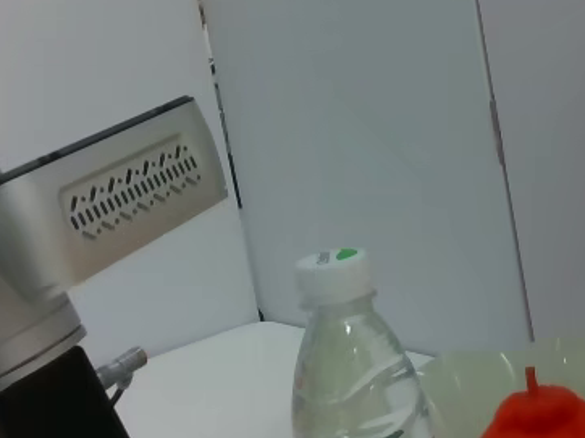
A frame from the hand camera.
real distance the spot at (x=225, y=335) to the bottle at (x=351, y=416) - 62.6 centimetres
the spot at (x=269, y=246) compared to the bottle at (x=351, y=416), nearer - The bottle at (x=351, y=416)
the spot at (x=382, y=332) depth - 41.8 centimetres
the spot at (x=91, y=42) depth estimate - 94.7 centimetres
the spot at (x=225, y=335) camera distance - 102.4 centimetres
the spot at (x=448, y=312) depth from viewpoint - 79.6 centimetres
